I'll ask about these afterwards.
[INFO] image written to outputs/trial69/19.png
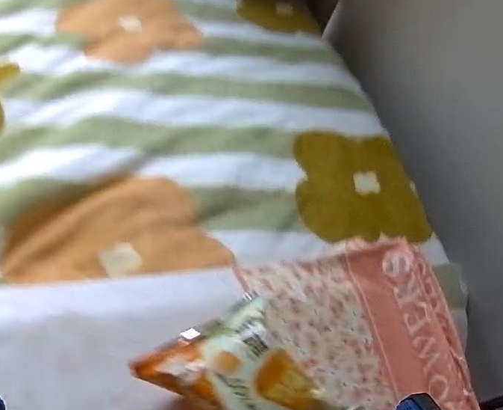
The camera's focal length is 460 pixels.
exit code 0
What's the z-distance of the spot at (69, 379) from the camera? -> Depth: 10.6 inches.
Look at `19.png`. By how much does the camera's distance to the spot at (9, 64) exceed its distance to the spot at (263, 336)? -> My estimate is 15.9 inches.
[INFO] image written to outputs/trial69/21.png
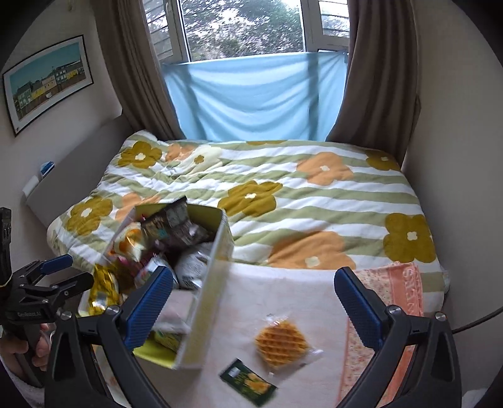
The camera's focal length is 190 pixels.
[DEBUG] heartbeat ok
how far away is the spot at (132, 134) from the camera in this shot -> Its depth is about 49.5 inches.
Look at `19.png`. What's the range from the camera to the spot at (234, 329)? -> Its depth is about 11.1 inches.
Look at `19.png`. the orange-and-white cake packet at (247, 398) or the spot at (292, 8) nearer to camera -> The orange-and-white cake packet at (247, 398) is in front.
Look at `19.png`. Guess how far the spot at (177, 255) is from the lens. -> The spot at (177, 255) sits about 22.6 inches away.
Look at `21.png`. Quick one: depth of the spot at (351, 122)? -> Roughly 39.6 inches from the viewpoint.
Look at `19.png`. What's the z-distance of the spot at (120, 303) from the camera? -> The depth is 12.6 inches.
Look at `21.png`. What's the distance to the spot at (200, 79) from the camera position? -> It's 44.8 inches away.
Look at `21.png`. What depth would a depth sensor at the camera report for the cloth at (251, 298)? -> That's 14.4 inches.
